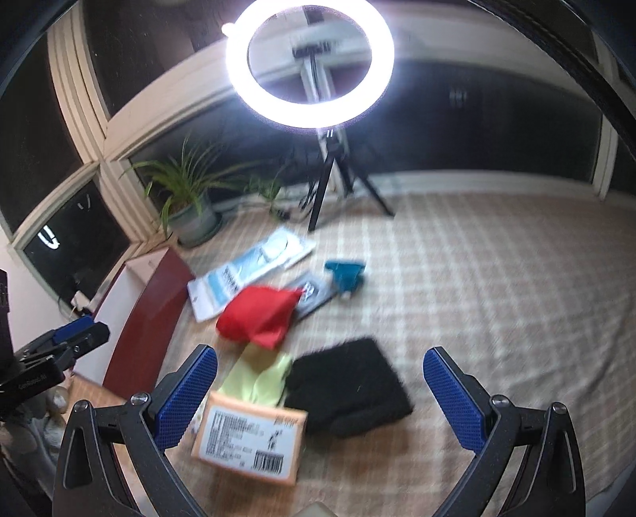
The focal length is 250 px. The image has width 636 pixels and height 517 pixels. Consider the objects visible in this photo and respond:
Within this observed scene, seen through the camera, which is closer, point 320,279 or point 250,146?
point 320,279

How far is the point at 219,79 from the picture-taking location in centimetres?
36.6

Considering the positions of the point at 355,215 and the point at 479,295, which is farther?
the point at 355,215

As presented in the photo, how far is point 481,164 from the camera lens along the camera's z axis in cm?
47.7

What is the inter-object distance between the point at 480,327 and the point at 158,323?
514mm

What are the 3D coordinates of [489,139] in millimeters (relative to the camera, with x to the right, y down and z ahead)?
(418, -335, 424)

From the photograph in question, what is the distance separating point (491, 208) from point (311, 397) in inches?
20.04

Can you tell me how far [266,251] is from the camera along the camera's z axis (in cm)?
45.8

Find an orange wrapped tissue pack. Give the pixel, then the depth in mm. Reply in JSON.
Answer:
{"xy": [251, 436], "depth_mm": 201}

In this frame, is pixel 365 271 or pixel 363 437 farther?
pixel 365 271

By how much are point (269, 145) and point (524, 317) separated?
0.635 metres

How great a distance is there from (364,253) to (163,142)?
64.7cm

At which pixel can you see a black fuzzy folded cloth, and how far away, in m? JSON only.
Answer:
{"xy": [350, 388], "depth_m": 0.237}

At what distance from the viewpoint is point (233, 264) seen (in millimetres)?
465

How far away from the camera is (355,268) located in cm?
36.1

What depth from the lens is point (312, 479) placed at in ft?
0.663

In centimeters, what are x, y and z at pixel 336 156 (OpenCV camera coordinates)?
(3.1, -21.5, 40.6)

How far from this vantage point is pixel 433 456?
18.8 cm

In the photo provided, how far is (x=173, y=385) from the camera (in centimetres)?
7.3
